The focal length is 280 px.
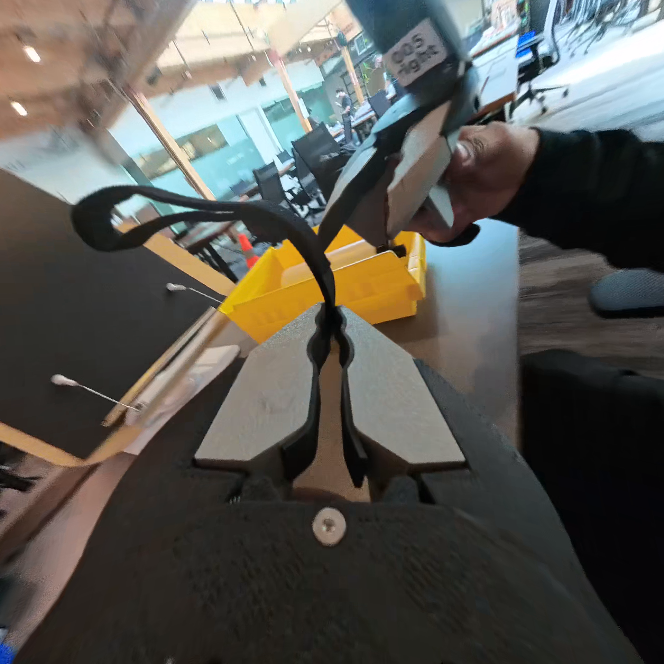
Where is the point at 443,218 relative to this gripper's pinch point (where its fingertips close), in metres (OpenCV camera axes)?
(0.073, -0.059, 0.028)

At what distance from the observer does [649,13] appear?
3761mm

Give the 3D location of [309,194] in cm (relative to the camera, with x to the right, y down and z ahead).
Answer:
(-31.6, -189.2, 382.4)

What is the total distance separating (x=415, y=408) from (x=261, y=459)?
42 mm

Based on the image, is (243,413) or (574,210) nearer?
(243,413)

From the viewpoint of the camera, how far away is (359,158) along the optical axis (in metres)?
0.226

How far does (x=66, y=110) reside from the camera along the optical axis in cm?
488.4

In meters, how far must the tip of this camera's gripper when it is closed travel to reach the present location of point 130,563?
0.123

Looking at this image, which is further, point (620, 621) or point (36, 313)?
point (36, 313)

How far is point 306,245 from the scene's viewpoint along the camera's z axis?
5.05 inches

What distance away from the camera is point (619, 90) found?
2.522 meters

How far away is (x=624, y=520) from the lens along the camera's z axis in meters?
0.238

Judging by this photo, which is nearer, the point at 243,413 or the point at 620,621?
the point at 243,413

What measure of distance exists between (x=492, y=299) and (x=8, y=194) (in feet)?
2.264

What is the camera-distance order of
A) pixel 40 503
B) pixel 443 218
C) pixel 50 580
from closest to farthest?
pixel 443 218 → pixel 50 580 → pixel 40 503

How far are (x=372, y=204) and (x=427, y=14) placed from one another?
11.3cm

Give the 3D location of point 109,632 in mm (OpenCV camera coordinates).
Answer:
(-31, 42, 39)

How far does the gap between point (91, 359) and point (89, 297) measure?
0.096 m

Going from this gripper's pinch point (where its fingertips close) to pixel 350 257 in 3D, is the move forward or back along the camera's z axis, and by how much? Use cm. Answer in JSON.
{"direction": "forward", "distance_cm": 28.8}

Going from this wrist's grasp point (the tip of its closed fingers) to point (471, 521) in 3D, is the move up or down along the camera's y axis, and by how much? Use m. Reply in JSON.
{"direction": "down", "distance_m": 0.050}

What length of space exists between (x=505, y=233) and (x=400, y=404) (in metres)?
0.431

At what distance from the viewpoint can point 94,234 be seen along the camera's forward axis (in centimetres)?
10.4

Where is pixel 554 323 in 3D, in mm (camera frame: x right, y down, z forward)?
(894, -34, 1119)

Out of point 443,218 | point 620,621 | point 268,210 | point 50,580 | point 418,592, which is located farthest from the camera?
point 50,580

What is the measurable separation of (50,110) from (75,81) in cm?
103.9

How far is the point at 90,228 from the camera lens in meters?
0.101

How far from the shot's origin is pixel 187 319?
432 mm
